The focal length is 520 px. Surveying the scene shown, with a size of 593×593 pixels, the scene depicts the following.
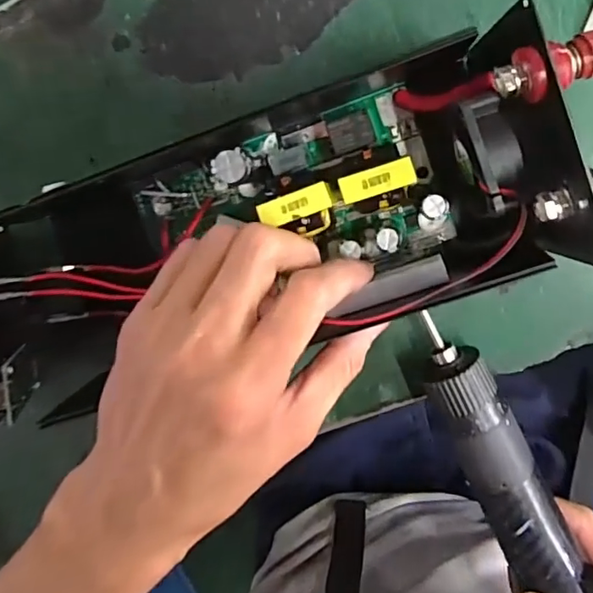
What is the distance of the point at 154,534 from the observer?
0.214 metres

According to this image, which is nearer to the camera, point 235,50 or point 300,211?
point 300,211

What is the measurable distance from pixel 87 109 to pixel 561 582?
33.7cm

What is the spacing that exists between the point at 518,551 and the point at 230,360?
18.0 centimetres

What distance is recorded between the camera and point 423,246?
0.258 meters

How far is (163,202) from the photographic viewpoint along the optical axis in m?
0.273

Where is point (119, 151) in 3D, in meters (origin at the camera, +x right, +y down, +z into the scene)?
(-0.096, -0.081, 0.283)

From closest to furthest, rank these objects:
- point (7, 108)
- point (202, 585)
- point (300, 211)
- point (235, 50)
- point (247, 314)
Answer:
point (247, 314) → point (300, 211) → point (235, 50) → point (7, 108) → point (202, 585)

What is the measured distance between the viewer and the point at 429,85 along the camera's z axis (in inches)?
9.28

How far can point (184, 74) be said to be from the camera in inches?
10.48

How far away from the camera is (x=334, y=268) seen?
21.2 cm

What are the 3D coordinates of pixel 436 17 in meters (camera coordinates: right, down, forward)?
(0.069, -0.137, 0.232)

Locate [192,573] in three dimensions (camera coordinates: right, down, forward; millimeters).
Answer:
(-194, 519, 1143)

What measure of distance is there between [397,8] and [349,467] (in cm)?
37.4

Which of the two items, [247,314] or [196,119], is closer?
[247,314]

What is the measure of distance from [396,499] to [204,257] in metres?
0.310

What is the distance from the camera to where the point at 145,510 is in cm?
21.1

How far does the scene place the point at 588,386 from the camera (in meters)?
0.431

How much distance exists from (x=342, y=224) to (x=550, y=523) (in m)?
0.176

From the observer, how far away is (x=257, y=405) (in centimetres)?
19.1

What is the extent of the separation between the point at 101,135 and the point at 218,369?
16.7 cm

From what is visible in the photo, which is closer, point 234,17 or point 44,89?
point 234,17

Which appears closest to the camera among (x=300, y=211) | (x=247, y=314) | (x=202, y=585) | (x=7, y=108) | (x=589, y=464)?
(x=247, y=314)
